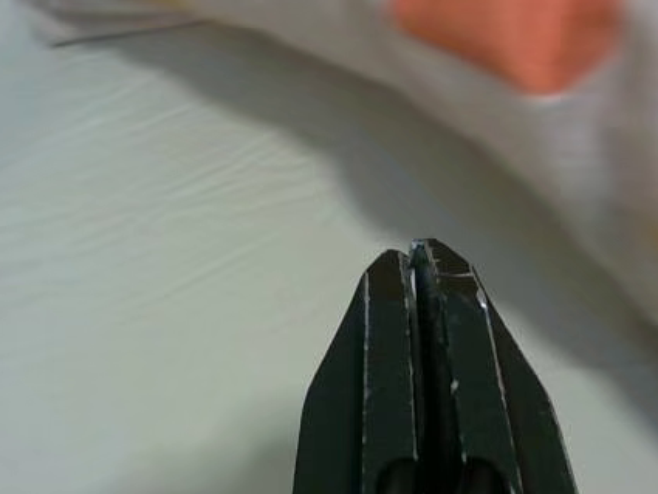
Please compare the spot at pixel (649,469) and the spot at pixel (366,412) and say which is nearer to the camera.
The spot at pixel (366,412)
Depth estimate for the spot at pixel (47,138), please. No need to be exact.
344 mm
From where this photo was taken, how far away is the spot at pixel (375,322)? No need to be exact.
81 mm
